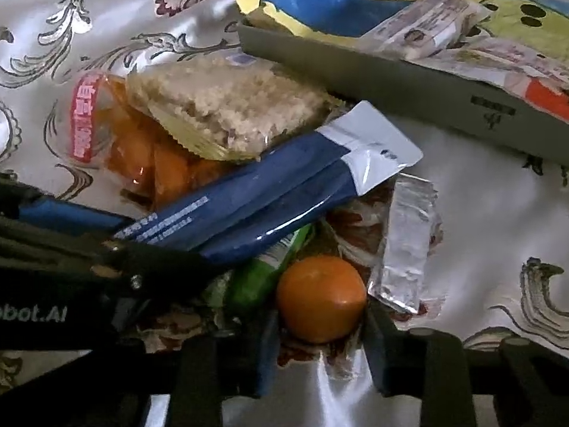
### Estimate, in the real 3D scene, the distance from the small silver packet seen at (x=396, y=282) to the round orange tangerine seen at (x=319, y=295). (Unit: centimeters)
5.0 cm

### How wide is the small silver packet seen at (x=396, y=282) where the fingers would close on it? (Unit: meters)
0.021 m

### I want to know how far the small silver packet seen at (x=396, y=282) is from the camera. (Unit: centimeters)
18.2 cm

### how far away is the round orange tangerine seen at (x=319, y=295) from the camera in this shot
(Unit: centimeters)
14.3 cm

